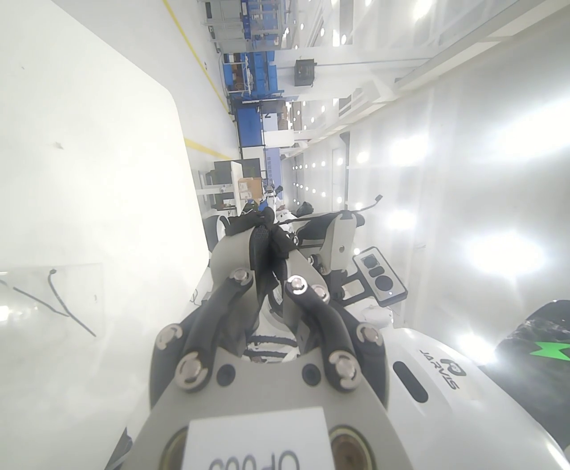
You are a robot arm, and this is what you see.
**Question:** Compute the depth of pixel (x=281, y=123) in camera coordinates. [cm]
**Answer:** 638cm

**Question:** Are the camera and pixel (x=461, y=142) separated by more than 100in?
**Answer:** yes

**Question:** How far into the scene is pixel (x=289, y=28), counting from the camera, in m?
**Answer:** 4.57m

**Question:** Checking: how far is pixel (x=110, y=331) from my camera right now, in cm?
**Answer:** 31cm

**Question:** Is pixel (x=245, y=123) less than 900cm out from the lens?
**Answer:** yes

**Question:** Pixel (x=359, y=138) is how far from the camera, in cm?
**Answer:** 589cm

